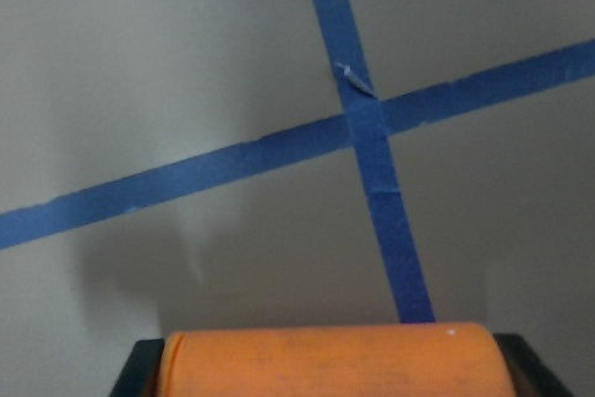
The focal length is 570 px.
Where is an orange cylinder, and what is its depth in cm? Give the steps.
Position in the image: (427, 381)
Opposite edges: (159, 382), (511, 382)
Span in the image = 511 - 159 = 352 px
Physical span: about 8.0 cm
Distance = focal length * physical span / span in the image = 570 * 8.0 / 352 = 13.0 cm
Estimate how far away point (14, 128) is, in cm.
16.8
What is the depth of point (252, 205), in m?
0.17
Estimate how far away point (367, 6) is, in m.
0.16
